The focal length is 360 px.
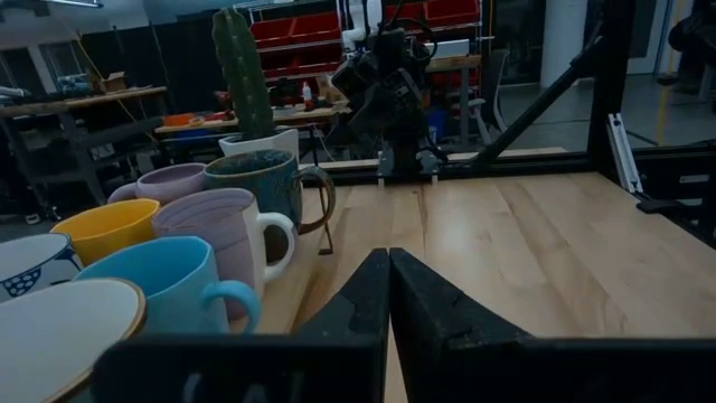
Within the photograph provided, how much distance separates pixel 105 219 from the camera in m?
0.347

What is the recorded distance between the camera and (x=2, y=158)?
2.710 m

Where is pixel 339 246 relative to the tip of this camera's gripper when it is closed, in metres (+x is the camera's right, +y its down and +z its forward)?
(-0.041, 0.042, 0.413)

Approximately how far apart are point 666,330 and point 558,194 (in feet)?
1.044

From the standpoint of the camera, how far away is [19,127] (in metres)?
2.557

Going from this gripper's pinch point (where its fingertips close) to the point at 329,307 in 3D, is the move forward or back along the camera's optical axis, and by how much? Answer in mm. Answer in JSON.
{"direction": "back", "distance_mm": 40}

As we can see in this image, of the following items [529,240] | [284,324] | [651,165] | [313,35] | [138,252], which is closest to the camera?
[138,252]

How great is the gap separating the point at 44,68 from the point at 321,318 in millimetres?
4195

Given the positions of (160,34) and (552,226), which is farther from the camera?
(160,34)

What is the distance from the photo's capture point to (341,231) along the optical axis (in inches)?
22.34

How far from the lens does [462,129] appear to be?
2.290 meters

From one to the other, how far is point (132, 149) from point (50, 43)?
144.4 centimetres

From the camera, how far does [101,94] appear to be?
281.7 cm

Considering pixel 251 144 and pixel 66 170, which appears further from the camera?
pixel 66 170

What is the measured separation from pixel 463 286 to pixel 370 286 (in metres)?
0.358

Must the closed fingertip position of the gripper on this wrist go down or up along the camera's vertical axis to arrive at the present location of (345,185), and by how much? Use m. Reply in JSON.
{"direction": "up", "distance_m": 0.059}

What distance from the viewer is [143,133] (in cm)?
267.9

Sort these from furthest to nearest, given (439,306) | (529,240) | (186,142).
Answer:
(186,142)
(529,240)
(439,306)

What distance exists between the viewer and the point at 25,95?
2.783 meters

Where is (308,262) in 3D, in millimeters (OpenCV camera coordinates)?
(-60, 66, 410)

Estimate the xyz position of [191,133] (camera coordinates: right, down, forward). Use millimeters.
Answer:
(-1080, -452, 2304)

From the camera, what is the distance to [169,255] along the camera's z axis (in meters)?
0.270

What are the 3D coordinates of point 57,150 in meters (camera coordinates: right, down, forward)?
(-2.114, -0.376, 2.495)

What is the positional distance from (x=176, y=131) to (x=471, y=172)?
215.7 cm

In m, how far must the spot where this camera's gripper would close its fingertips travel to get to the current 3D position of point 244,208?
0.217

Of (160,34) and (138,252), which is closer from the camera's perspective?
(138,252)

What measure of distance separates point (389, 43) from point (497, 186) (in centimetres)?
31.6
